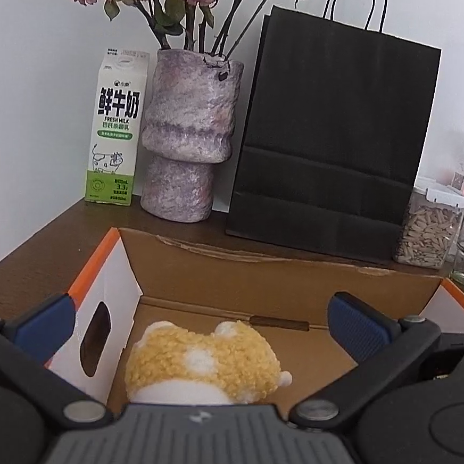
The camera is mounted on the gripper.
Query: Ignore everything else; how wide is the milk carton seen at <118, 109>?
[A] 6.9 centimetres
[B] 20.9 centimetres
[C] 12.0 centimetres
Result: A
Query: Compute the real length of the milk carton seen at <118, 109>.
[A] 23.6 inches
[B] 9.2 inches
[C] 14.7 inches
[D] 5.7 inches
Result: B
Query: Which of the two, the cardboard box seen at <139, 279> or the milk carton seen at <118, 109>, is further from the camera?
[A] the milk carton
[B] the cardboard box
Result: A
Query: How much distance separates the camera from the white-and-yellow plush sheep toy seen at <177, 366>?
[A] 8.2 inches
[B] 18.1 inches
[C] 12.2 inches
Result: A
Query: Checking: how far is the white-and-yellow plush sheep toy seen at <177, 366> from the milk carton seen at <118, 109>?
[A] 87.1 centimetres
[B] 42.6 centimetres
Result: B
